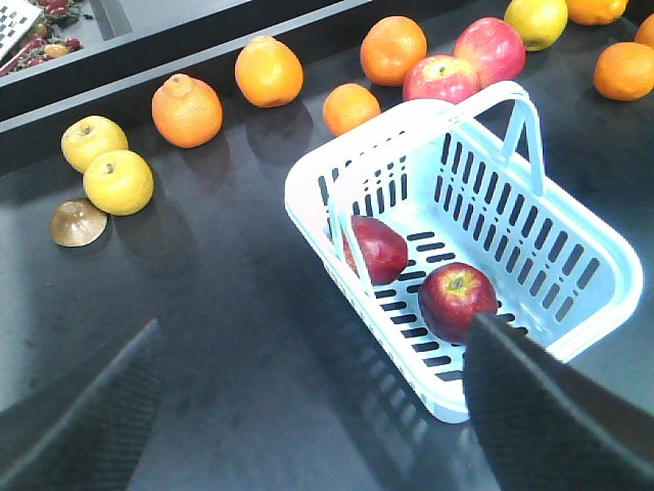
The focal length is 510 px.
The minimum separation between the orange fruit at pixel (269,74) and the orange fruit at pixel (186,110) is 0.033 meters.
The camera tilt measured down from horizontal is 57°.
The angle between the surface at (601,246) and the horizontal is 66°.
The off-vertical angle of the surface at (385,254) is 41°.
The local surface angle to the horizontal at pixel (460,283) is 8°.
